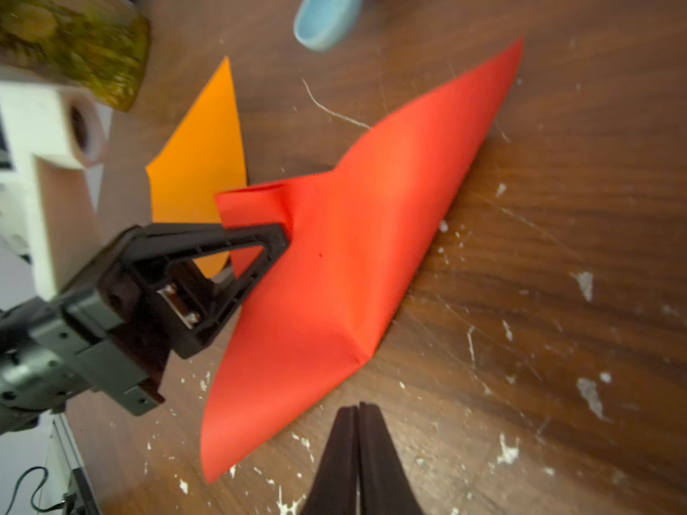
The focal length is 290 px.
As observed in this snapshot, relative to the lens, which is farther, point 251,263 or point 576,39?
point 251,263

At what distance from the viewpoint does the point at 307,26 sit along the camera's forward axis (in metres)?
0.16

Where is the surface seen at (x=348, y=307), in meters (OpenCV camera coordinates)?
(0.003, 0.026, 0.164)

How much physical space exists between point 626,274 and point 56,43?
63.2 cm

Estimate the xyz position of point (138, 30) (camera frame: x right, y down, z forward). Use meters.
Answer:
(-0.316, -0.325, 0.446)

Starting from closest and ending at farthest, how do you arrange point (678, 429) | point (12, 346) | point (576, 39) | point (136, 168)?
point (678, 429) → point (576, 39) → point (12, 346) → point (136, 168)

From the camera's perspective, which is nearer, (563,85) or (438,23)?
(563,85)

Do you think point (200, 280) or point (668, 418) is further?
point (200, 280)

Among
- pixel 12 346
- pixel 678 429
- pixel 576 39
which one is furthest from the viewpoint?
pixel 12 346

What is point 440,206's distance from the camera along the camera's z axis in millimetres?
131

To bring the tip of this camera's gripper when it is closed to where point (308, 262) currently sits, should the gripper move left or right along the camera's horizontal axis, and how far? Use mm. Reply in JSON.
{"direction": "left", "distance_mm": 23}

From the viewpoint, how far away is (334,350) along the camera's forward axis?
0.543 feet

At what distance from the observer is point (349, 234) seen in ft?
0.53

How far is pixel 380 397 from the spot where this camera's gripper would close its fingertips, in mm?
61

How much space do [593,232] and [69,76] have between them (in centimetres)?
62.3

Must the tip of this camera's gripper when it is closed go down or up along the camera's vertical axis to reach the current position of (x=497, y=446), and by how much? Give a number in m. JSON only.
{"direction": "down", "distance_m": 0.021}

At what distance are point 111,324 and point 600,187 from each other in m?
0.20

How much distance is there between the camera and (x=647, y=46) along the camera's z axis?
102 mm

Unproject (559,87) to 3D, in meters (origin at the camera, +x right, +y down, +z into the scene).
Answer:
(0.088, -0.065, 0.117)

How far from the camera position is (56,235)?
0.13m

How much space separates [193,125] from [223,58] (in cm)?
7.4

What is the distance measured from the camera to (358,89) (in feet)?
0.60

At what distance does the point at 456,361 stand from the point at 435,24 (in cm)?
16.2

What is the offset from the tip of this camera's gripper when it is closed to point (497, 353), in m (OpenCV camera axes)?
(0.063, -0.014, 0.025)

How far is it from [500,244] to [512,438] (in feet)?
0.24

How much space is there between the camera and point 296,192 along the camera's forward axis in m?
0.18

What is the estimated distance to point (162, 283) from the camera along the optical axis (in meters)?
0.15
